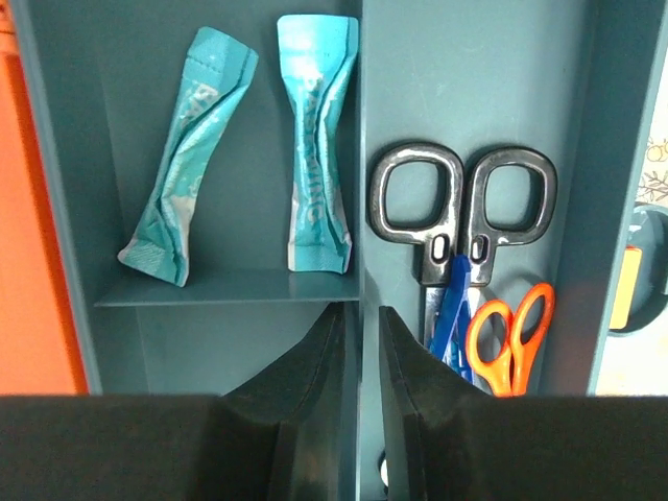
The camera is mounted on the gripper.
Question: Given the point at (520, 384) and the point at (78, 227), return the one farther from the camera.
Answer: the point at (520, 384)

Question: If I'm looking through this camera, how far away is the point at (284, 56)? Write numbers in words.
Answer: twelve centimetres

Question: If I'm looking through this camera, how far away is the point at (586, 146)? Write numbers in words.
Answer: fourteen centimetres

Question: Depth to the point at (51, 233), please. Write numbers in words.
Answer: thirteen centimetres

Question: Relative to the camera, is the point at (634, 392) nearer than the point at (257, 382)?
Answer: no

Question: Quick check: how far is the point at (284, 56) from the point at (634, 392)? Write numbers in words.
Answer: thirty-four centimetres

Question: The point at (257, 382) and the point at (51, 233): distance? Write numbers in words.
Answer: nine centimetres

